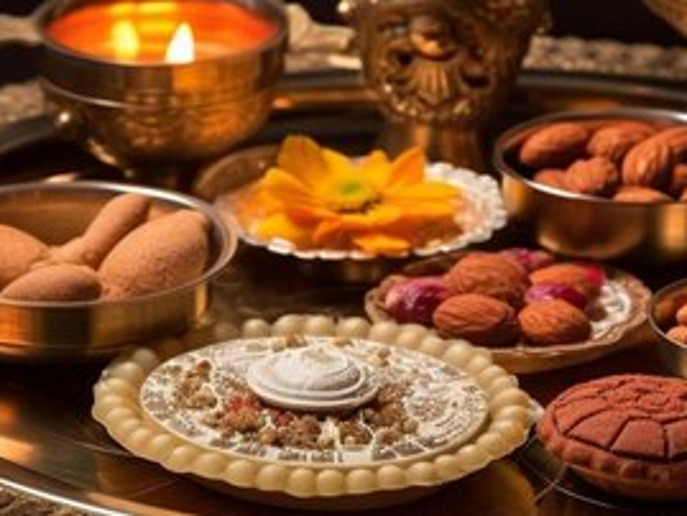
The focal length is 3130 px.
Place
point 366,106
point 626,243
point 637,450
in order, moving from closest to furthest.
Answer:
point 637,450
point 626,243
point 366,106

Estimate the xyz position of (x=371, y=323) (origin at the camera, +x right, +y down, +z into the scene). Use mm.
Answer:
(18, 42, 2037)

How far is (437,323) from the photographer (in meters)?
1.98

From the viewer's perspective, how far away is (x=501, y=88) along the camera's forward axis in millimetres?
2259

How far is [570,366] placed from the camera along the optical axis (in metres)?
1.98

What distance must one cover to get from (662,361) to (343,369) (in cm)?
25

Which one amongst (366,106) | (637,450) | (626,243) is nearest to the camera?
(637,450)

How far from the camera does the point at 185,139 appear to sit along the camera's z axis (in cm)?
224

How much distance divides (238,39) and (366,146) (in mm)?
137

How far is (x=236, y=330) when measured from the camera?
2.01m

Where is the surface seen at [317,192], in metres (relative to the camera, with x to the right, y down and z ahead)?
(-0.02, -0.04, 2.15)

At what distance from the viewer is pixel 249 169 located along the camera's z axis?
2281 mm

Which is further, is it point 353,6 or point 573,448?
point 353,6

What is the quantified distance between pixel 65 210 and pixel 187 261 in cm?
14

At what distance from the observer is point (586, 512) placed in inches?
70.8

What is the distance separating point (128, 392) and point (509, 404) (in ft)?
0.75

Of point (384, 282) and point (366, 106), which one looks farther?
point (366, 106)

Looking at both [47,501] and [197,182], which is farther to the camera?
[197,182]

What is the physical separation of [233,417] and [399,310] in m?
0.22

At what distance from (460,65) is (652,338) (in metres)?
0.30

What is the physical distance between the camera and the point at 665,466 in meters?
1.76

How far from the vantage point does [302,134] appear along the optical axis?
240 centimetres

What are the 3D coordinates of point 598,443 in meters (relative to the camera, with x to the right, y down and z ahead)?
(0.15, 0.11, 1.78)
